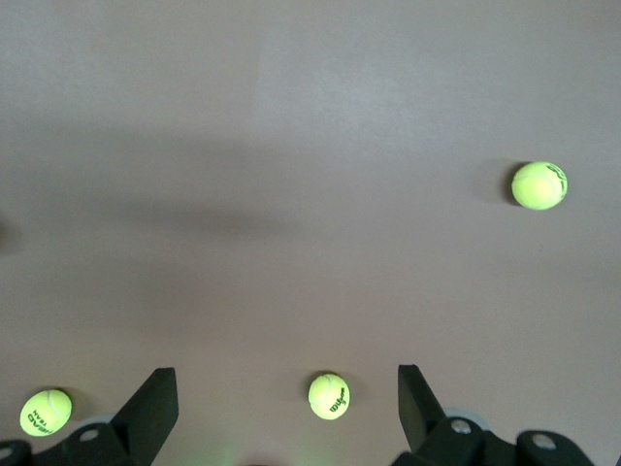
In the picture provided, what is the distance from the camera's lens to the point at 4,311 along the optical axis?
58.6 centimetres

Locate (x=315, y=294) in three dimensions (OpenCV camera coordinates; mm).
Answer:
(5, 95, 598)

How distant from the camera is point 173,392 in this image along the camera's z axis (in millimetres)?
146

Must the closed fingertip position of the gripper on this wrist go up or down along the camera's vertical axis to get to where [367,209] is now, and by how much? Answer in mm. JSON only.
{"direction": "up", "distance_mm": 97}

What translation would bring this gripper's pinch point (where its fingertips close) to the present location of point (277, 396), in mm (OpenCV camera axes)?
(-50, 223, 489)

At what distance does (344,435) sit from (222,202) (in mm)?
476

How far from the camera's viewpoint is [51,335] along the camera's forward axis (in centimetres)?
60.2

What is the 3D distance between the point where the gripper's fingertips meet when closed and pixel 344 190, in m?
0.410

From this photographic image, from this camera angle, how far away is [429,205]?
56.2 cm

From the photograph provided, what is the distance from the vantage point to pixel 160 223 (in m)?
0.556

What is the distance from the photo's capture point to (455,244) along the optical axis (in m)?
0.581

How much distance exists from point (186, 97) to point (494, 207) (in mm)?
472

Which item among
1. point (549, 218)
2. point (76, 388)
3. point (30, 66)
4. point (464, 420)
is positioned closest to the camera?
point (464, 420)

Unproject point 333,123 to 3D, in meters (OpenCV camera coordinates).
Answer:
(0.029, -0.154, 0.522)

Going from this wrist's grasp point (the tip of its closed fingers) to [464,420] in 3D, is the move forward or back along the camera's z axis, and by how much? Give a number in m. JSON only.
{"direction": "back", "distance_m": 0.057}

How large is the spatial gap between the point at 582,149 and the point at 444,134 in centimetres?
20.9

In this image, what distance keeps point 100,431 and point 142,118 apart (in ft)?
1.612

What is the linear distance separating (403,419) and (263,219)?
17.16 inches

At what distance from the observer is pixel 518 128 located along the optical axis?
533 mm

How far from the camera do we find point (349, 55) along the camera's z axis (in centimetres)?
49.7

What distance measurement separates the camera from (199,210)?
0.552 m

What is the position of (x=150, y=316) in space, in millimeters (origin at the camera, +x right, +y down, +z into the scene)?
(-259, 130, 599)

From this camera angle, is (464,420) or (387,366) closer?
(464,420)

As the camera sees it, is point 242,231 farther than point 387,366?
No

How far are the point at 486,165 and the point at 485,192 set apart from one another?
0.133ft

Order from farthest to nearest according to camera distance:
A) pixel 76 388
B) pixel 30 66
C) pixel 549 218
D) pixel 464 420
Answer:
1. pixel 76 388
2. pixel 549 218
3. pixel 30 66
4. pixel 464 420

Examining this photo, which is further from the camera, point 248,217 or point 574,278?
point 574,278
